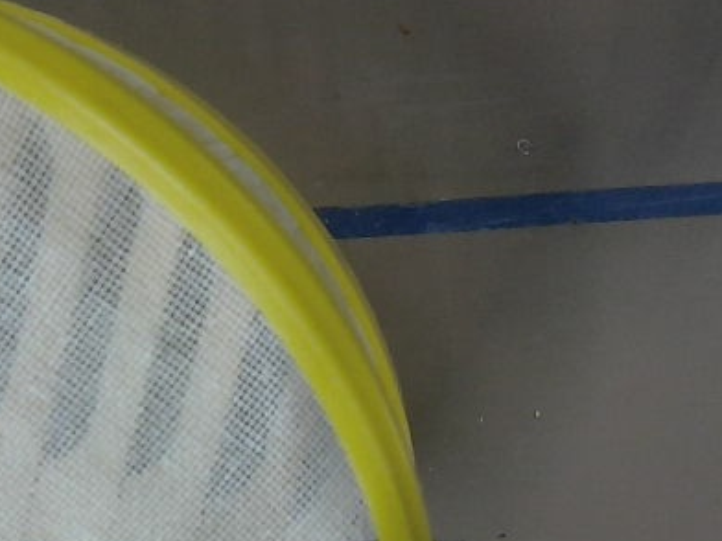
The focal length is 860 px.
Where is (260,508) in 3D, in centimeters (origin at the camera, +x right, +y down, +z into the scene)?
(-1.9, 4.5, 15.9)

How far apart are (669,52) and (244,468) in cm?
17.9

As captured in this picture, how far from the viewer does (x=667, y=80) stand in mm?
255

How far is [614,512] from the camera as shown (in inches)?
11.20

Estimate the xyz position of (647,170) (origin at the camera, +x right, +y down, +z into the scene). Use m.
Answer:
(0.086, -0.030, 0.261)

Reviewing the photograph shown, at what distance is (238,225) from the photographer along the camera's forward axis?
0.384 feet

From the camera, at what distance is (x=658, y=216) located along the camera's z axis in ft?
0.865

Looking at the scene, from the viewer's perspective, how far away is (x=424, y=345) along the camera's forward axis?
0.886 ft

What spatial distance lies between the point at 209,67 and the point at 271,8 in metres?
0.025

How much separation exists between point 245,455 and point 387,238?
118mm

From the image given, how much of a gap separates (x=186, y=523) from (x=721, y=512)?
20.0 centimetres

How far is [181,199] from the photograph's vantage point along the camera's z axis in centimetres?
11.5

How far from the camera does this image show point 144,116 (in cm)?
11.6

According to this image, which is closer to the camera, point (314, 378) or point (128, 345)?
point (314, 378)

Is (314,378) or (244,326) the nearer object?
(314,378)

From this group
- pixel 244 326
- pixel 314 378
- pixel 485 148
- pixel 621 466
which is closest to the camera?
pixel 314 378

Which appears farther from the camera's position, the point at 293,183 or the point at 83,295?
the point at 293,183

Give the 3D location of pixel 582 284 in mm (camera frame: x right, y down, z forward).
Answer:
(69, 4, 268)

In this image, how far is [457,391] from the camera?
0.274 m

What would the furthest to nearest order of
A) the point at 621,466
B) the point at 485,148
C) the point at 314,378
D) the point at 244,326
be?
the point at 621,466 → the point at 485,148 → the point at 244,326 → the point at 314,378

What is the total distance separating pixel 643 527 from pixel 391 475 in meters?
0.193

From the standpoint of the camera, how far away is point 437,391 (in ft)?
0.897

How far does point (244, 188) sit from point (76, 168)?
0.127 ft
